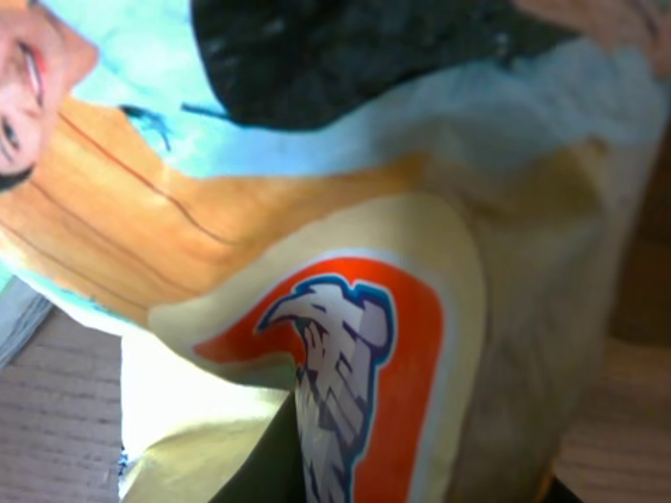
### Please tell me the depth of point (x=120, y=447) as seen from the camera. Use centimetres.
11.8 cm

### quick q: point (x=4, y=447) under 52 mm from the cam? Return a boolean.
False

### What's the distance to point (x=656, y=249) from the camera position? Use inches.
4.1 in

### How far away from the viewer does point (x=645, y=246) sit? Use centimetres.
10.4 cm

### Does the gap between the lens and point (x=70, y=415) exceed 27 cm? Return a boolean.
False

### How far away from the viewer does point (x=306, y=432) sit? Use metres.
0.067 m

